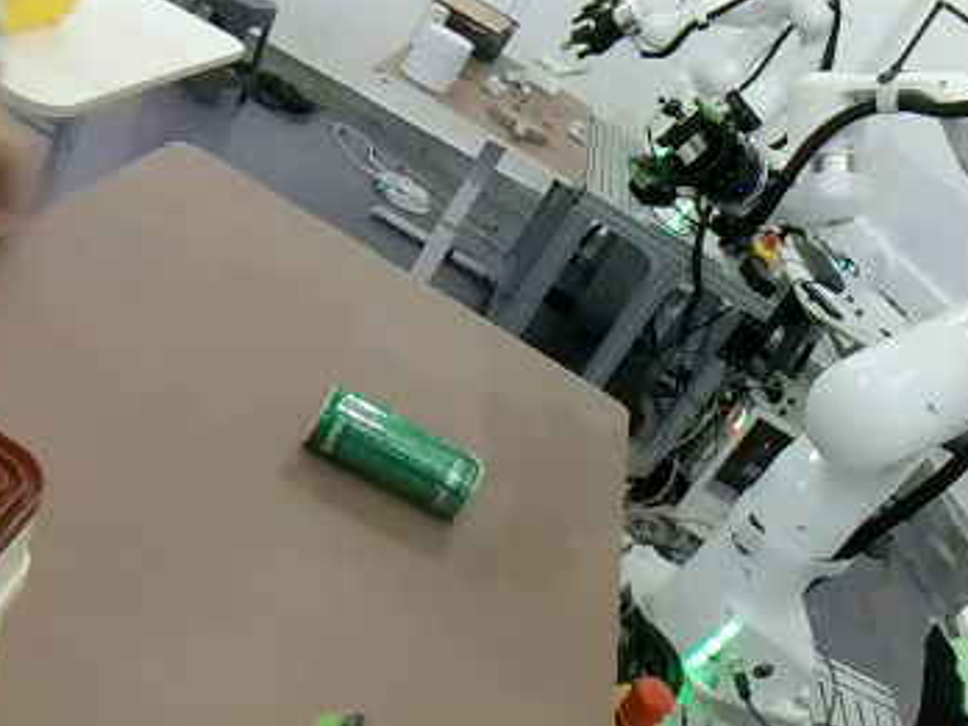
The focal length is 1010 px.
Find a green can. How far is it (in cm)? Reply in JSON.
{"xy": [393, 452], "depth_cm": 74.5}
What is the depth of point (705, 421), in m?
2.88
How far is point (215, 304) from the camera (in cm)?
81.5
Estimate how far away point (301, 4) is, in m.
3.58
